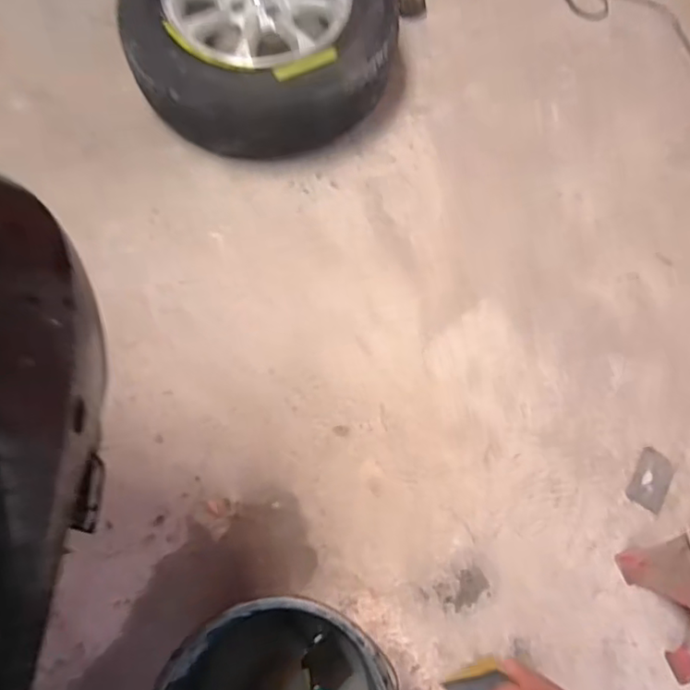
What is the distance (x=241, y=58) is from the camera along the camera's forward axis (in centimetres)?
123.5

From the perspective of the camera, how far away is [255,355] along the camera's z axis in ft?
3.96

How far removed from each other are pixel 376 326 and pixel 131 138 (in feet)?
2.42

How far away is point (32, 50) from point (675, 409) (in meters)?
1.74

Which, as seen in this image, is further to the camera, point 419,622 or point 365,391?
point 365,391

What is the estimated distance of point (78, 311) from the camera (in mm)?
520

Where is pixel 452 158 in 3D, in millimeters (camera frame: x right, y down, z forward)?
(257, -447, 1403)

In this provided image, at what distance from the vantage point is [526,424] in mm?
1194

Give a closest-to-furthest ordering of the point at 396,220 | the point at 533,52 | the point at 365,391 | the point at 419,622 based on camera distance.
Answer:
the point at 419,622 < the point at 365,391 < the point at 396,220 < the point at 533,52

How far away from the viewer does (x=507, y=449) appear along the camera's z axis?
118.1cm

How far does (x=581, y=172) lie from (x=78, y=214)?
1.15 m

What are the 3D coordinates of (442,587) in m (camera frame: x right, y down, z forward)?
(0.177, 0.437, 1.068)

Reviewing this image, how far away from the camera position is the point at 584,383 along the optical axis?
123.8 centimetres

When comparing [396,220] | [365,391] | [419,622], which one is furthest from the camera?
[396,220]

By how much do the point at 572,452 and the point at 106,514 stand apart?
2.896ft

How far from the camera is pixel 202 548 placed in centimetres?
106.5

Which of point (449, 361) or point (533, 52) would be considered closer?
point (449, 361)

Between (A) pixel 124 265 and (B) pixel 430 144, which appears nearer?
(A) pixel 124 265

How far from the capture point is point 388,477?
1.14 metres

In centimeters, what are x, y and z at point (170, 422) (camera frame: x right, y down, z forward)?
(-33.1, 14.7, 113.9)

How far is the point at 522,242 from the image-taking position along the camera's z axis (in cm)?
134.5

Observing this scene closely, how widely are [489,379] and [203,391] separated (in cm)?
57.9

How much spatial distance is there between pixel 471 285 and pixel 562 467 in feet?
1.38
